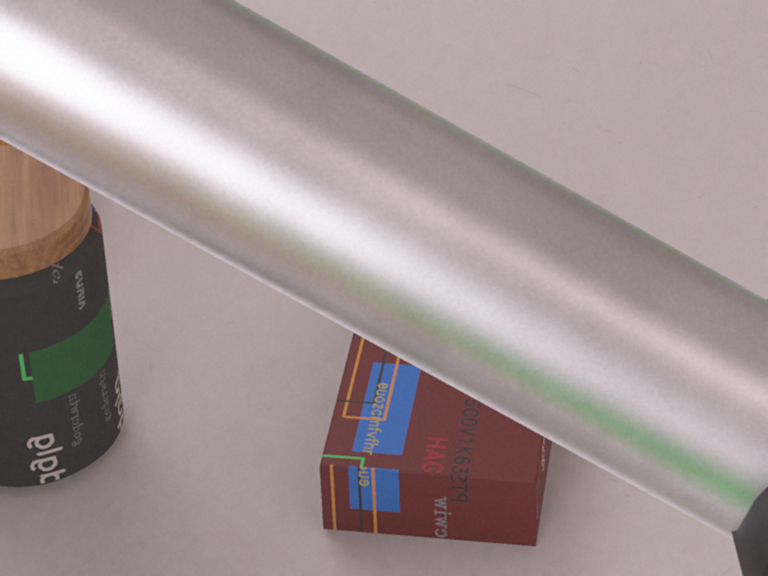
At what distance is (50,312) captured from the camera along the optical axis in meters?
1.06

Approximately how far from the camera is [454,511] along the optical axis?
107.4 centimetres

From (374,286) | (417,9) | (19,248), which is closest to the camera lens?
(374,286)

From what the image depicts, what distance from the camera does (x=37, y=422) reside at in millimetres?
1090

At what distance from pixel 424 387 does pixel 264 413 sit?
84 mm

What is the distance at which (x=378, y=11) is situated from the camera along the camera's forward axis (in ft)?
4.62

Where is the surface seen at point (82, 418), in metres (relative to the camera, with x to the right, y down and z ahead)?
(-0.126, 0.054, 1.102)

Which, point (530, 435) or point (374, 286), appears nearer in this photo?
point (374, 286)

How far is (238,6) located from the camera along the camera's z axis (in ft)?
1.92

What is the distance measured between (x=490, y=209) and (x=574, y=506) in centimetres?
53.5

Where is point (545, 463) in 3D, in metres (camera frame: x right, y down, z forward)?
(0.067, 0.073, 1.098)

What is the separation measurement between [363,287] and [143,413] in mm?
588

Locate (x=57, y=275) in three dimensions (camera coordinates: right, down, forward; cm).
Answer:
(-13.0, -0.5, 105.6)

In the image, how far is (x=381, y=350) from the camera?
1126 mm

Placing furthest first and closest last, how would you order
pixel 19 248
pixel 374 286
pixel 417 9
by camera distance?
pixel 417 9, pixel 19 248, pixel 374 286

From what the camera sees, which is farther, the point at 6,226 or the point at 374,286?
the point at 6,226

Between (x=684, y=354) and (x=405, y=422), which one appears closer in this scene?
(x=684, y=354)

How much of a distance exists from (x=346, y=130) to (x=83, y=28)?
0.197 ft

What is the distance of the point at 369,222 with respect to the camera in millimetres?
571

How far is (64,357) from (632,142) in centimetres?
35.4

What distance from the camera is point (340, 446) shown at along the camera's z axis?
1078mm

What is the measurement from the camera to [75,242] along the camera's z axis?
1061mm

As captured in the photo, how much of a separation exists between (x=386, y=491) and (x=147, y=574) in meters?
0.10
